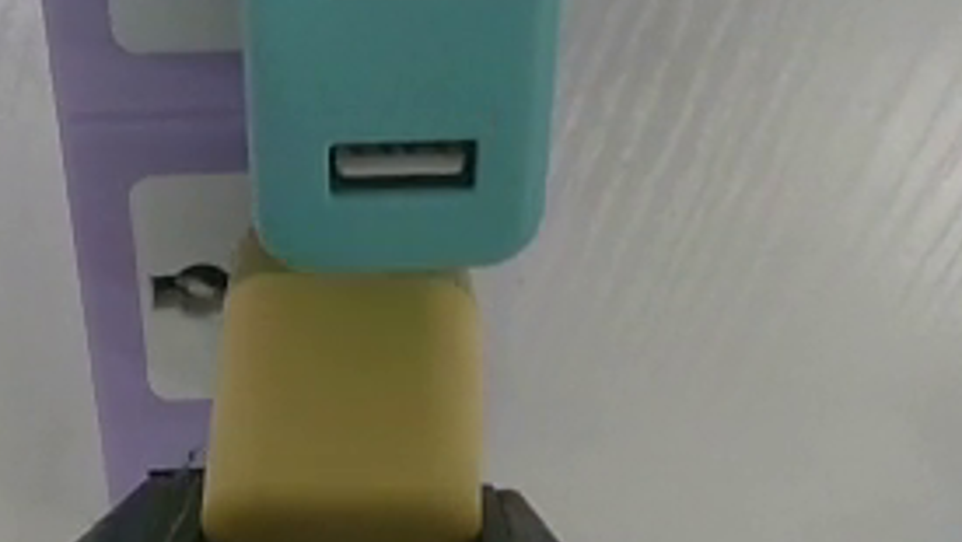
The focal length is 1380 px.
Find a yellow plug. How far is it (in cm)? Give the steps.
Location: (344, 438)
Endpoints: (204, 487), (479, 515)
Apparent span = √((479 - 204)² + (515 - 487)²) = 276 px
True span ≈ 2.5 cm
Depth = focal length × true span / apparent span = 1380 × 2.5 / 276 = 12.5 cm
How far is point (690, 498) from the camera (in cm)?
24.3
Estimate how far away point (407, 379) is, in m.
0.130
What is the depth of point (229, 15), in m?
0.151
